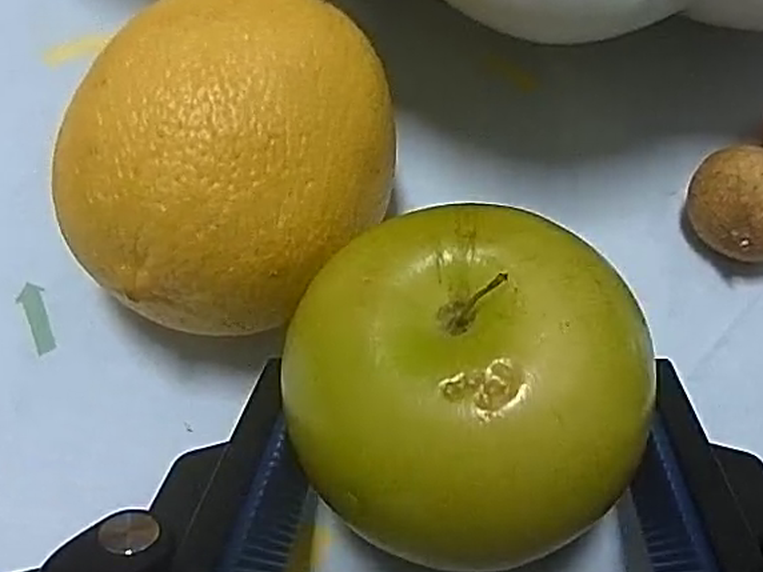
Q: Width of the green apple at column 464, row 356 please. Reply in plain English.
A: Width-wise, the green apple at column 464, row 356 comes in at 1.8 inches.
Q: Depth of the green apple at column 464, row 356 from the viewer? Reply in plain English.
A: The range from the camera to the green apple at column 464, row 356 is 3.5 inches.
